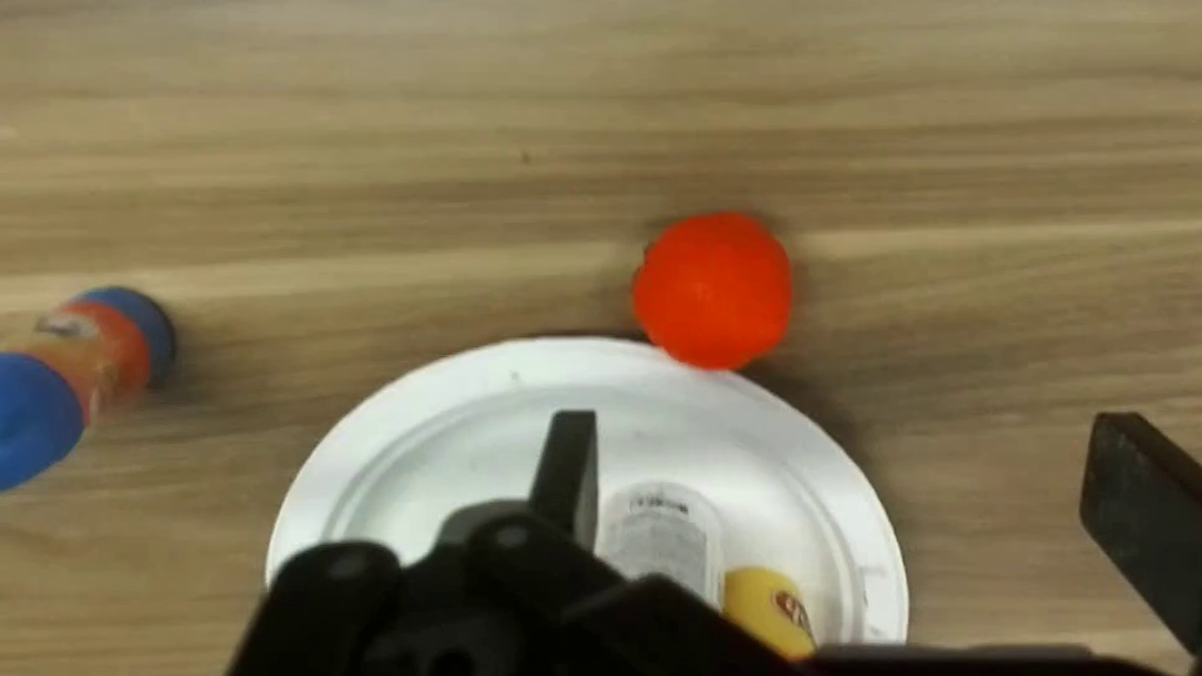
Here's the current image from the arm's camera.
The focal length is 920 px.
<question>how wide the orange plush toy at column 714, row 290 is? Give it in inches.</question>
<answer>1.8 in</answer>
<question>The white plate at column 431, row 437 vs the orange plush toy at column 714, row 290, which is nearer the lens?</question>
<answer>The orange plush toy</answer>
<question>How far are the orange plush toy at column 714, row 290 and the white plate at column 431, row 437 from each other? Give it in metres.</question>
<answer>0.118 m</answer>
